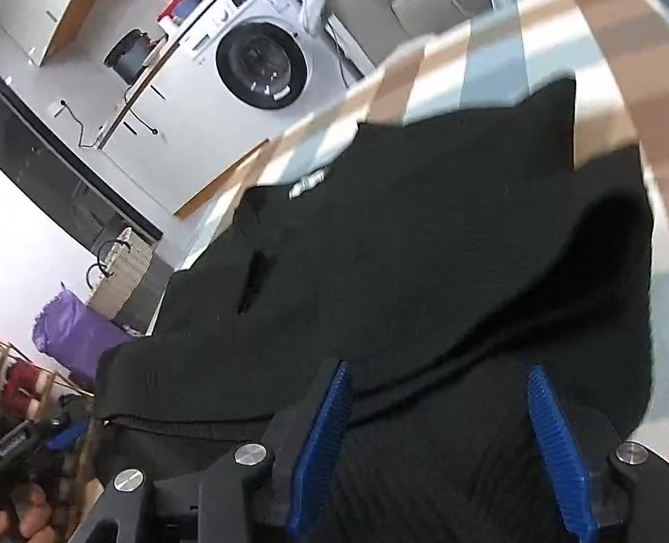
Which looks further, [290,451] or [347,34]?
[347,34]

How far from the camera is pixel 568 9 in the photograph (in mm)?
320

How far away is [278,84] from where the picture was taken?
2040 millimetres

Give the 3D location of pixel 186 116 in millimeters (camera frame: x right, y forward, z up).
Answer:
(-975, 2474, 943)

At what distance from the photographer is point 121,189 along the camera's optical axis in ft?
10.11

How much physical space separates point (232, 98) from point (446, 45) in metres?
2.08

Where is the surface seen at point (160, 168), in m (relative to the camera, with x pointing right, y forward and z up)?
(-1.318, 2.930, 0.731)

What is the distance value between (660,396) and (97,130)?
365.1 cm

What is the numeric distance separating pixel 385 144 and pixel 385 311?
0.549 feet

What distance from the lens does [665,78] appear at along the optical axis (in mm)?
188

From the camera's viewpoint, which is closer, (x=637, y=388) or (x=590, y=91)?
(x=637, y=388)

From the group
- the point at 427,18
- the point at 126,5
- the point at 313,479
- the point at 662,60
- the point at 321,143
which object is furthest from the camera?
the point at 126,5

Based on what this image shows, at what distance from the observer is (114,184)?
3048mm

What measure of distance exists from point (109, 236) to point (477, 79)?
11.674 feet

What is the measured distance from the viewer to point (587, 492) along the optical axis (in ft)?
0.19

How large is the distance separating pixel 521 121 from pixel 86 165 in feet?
11.50

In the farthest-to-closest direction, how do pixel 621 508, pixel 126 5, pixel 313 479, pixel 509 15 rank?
pixel 126 5, pixel 509 15, pixel 313 479, pixel 621 508

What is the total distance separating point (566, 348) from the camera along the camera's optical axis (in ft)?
0.43

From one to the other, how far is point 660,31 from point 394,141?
22.9cm

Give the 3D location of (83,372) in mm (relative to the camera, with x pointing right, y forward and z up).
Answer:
(-1075, 1537, -402)

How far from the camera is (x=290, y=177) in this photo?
1.652 ft

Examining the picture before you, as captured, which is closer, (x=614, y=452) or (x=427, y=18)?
(x=614, y=452)

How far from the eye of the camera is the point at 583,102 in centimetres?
23.0
